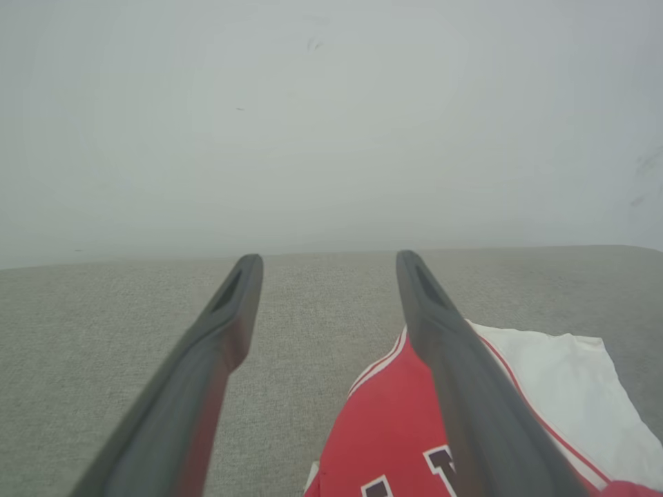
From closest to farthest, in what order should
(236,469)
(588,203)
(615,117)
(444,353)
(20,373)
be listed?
1. (444,353)
2. (236,469)
3. (20,373)
4. (615,117)
5. (588,203)

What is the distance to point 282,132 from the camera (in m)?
0.51

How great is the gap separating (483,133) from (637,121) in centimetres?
34.3

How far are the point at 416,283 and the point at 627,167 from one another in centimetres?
84.2

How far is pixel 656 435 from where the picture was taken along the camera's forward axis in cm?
23.3

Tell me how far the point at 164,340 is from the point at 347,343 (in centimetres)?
15.6

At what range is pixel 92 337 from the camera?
0.969 feet

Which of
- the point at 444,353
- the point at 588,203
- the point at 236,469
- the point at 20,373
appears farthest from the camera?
the point at 588,203

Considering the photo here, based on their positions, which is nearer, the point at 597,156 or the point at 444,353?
the point at 444,353

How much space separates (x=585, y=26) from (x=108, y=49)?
0.72m

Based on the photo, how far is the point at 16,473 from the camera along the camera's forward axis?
197 millimetres

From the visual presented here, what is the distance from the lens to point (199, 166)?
517 mm

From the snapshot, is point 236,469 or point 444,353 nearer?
point 444,353

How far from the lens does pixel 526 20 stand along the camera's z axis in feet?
1.62

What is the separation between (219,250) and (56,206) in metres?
0.25

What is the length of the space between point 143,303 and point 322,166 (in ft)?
1.07

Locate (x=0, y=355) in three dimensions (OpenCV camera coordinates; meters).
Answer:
(-0.269, 0.087, 0.274)

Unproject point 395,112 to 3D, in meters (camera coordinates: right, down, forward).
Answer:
(0.101, -0.216, 0.527)

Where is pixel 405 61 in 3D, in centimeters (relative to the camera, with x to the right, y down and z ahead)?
(11.0, -28.1, 49.3)

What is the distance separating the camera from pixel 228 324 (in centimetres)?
7.8

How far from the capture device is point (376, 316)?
0.33m

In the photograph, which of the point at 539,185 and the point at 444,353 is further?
the point at 539,185

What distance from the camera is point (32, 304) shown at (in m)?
0.33
